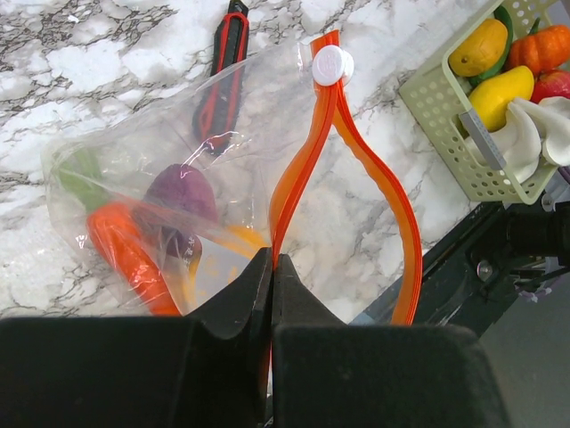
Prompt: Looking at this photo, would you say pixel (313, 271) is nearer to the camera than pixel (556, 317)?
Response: Yes.

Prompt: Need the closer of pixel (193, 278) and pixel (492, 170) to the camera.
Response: pixel (193, 278)

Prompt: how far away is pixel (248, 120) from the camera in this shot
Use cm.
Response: 36.3

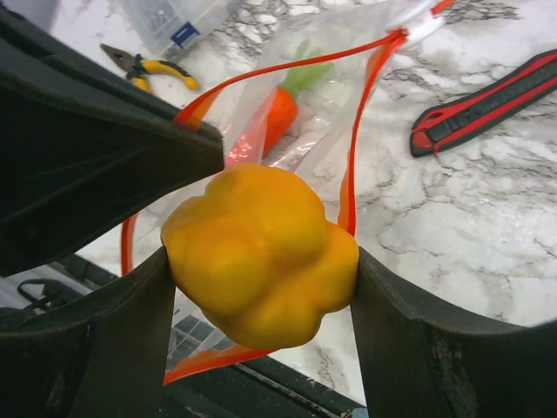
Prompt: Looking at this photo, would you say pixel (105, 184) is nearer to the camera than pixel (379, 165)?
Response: Yes.

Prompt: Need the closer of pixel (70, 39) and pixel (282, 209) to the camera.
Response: pixel (282, 209)

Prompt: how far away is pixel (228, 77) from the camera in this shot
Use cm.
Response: 37.9

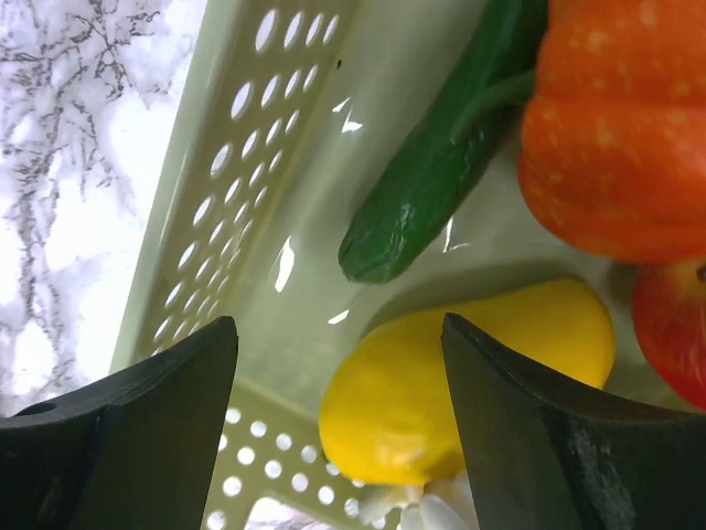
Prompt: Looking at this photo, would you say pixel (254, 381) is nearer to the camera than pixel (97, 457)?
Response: No.

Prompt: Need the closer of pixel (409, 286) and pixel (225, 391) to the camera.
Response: pixel (225, 391)

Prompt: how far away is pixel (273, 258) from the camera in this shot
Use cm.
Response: 19.1

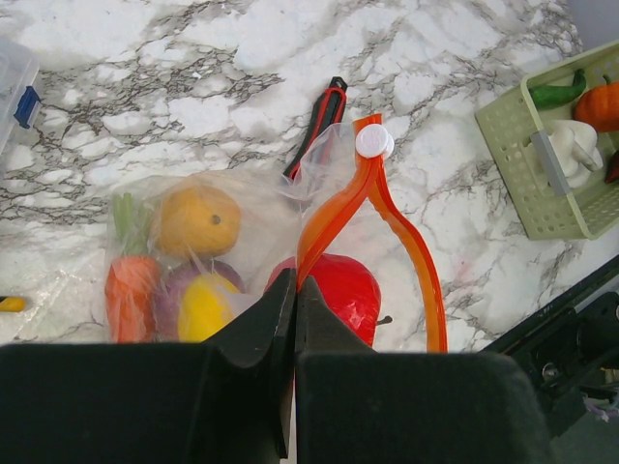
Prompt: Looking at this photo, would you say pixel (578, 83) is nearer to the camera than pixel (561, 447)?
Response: No.

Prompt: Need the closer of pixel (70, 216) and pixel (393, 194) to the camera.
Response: pixel (70, 216)

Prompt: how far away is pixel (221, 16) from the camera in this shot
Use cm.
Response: 39.1

